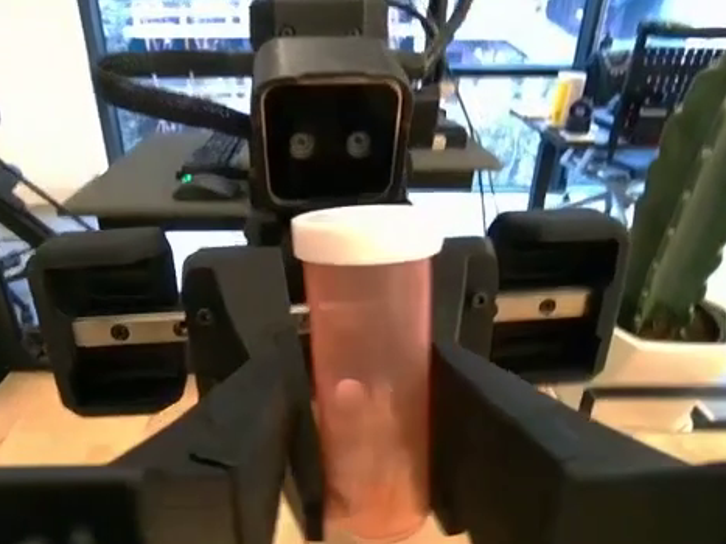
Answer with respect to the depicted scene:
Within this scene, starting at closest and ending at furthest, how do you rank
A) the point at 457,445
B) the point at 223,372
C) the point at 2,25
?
the point at 457,445
the point at 223,372
the point at 2,25

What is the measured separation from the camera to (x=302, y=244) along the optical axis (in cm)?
8.6

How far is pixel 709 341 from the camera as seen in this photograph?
44.6 centimetres

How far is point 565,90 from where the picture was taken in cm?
218.3

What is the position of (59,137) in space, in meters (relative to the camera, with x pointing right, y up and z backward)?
(-1.937, 0.860, -3.048)

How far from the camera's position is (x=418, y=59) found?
169mm

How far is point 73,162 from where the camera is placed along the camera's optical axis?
312.9 cm

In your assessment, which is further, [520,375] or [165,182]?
[165,182]

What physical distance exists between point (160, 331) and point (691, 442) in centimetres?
31.7

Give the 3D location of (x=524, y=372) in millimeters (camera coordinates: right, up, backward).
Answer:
(55, -34, -177)

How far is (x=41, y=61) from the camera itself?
2.853 meters

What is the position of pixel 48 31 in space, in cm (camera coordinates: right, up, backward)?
(-185.2, 141.8, -280.1)

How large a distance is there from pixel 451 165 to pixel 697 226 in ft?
1.733

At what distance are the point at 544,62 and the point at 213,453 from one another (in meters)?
3.771

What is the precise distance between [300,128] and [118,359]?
9.6 centimetres

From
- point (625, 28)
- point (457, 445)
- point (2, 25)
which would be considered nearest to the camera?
point (457, 445)

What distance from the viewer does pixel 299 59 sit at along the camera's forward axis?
0.491ft

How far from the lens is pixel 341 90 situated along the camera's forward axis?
0.152 meters

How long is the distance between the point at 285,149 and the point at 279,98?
1.7 centimetres

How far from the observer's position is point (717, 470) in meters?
0.042

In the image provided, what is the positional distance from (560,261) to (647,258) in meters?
0.298

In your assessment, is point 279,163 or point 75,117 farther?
point 75,117

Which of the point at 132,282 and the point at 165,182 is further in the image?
the point at 165,182
